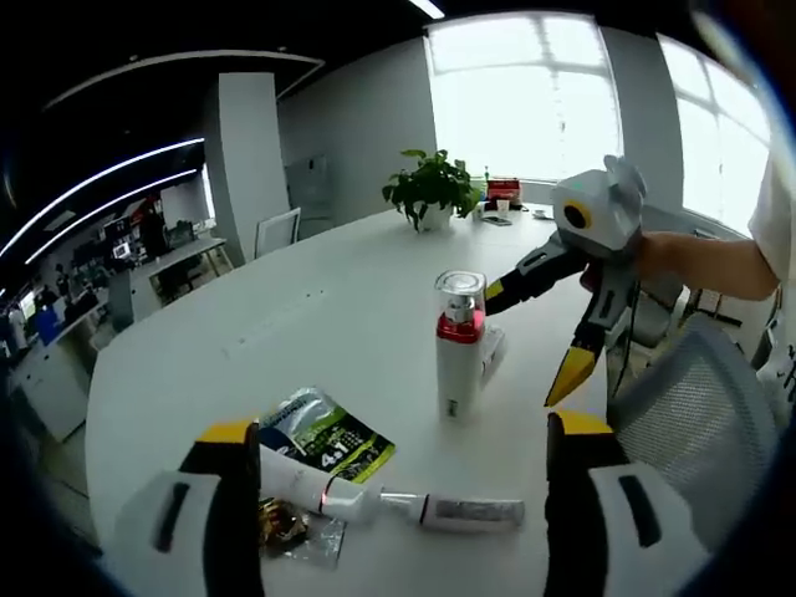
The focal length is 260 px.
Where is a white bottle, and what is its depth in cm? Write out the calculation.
Pixel: (460, 322)
Edges: (437, 345), (479, 345)
Span in pixels = 479 - 437 = 42 px
Actual span ≈ 3.6 cm
Distance = focal length * actual span / span in pixels = 260 * 3.6 / 42 = 22.3 cm
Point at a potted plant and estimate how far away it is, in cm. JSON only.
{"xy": [427, 193], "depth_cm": 90.9}
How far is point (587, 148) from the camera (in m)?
1.545
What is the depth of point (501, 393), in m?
0.294
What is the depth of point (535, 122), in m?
1.687
